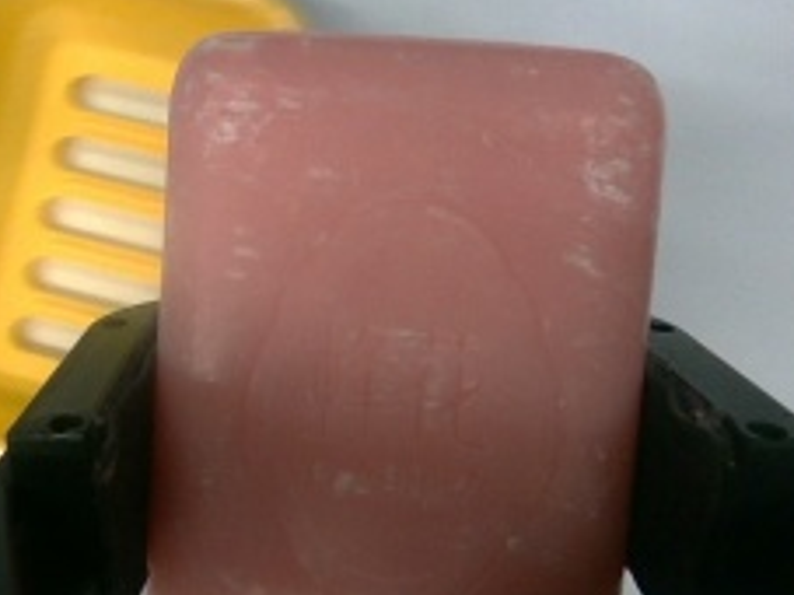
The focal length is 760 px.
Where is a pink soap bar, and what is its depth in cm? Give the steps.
Location: (410, 176)
Opposite edges: (160, 377), (638, 405)
Size in the image = sqrt((638 - 160)**2 + (405 - 377)**2) = 479 px
Real size ~ 4.6 cm
Distance from the camera = focal length * real size / size in the image = 760 * 4.6 / 479 = 7.3 cm
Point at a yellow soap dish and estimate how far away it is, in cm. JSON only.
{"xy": [26, 250], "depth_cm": 21.2}
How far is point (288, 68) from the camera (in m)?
0.069
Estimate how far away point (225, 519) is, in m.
0.073
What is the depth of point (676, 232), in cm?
21.0
